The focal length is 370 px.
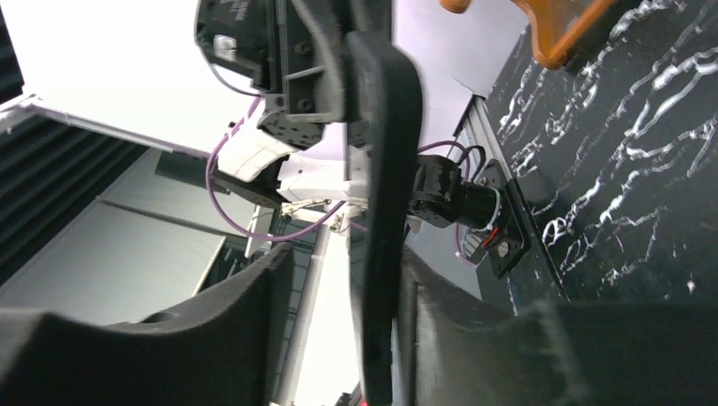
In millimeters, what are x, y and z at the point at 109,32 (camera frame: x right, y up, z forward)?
(-480, 335, 697)

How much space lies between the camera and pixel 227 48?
10.61 inches

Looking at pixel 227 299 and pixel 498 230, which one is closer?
pixel 227 299

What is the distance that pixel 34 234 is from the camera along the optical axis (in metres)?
2.580

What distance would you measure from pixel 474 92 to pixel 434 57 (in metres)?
0.109

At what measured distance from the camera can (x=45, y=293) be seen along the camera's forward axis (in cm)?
257.0

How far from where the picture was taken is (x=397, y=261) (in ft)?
0.358

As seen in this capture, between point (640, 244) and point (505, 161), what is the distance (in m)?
0.279

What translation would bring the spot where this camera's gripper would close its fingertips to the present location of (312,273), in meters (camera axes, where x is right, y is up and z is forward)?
(-0.327, -0.460, 2.479)

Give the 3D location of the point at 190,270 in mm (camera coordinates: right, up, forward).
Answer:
(-1335, -503, 2893)

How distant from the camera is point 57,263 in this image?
2703 millimetres

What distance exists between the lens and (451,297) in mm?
88

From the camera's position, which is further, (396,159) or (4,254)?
(4,254)

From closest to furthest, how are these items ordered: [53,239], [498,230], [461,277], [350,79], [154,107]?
[350,79], [498,230], [461,277], [154,107], [53,239]

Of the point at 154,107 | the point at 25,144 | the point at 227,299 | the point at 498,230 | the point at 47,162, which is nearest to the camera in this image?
the point at 227,299

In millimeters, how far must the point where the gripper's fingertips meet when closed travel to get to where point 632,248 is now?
267

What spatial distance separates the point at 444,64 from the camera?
2.303 feet

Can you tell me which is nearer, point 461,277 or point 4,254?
point 461,277

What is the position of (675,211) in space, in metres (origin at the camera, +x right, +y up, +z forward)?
(0.230, -0.004, 0.265)

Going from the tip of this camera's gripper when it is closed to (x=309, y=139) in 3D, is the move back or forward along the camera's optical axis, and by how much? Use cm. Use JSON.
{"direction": "forward", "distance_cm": 21.6}

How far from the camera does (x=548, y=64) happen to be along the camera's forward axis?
45.4 cm

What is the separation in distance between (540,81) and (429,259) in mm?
390

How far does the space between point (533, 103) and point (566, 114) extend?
0.088m

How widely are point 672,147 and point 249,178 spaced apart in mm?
455

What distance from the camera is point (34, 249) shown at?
260.9 cm

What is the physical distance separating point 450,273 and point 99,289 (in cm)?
293.8

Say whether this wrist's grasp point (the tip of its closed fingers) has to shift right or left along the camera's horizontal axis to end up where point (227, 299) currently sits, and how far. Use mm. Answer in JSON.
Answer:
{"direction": "left", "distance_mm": 23}
